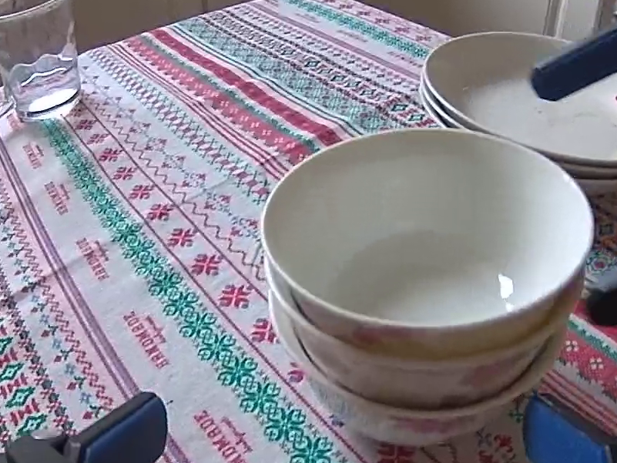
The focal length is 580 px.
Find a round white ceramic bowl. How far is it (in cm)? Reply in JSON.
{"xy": [410, 241], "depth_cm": 23.1}
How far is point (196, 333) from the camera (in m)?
0.26
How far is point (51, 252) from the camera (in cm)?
30.0
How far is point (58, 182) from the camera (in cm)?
34.7
